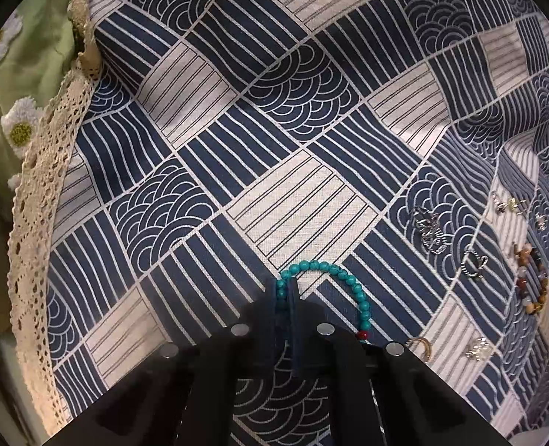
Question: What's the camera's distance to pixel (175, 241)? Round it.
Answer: About 5 inches

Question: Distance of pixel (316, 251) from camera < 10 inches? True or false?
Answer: True

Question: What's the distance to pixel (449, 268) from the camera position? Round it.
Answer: About 5 inches

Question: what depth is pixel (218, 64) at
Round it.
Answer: About 6 inches

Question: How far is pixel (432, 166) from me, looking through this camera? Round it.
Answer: About 6 inches

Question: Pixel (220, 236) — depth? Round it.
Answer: About 5 inches

